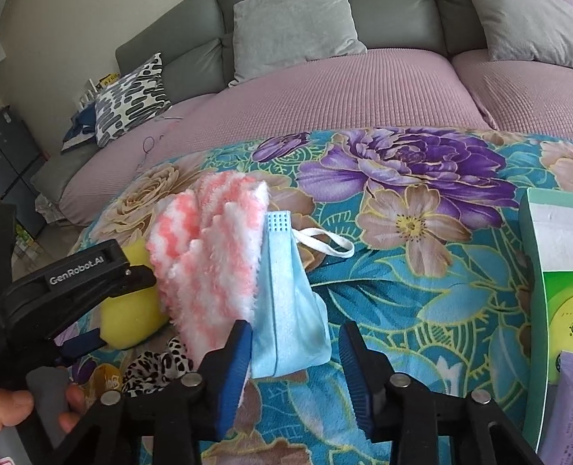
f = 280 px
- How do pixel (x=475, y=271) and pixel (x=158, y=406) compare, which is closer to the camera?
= pixel (x=158, y=406)
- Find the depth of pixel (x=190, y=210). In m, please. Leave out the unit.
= 0.175
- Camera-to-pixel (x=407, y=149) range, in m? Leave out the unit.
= 0.250
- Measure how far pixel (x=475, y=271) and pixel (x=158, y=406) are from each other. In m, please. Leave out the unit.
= 0.179
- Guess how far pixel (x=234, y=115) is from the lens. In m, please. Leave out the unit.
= 0.515
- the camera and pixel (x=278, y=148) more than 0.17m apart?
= yep
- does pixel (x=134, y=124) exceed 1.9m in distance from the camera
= nope
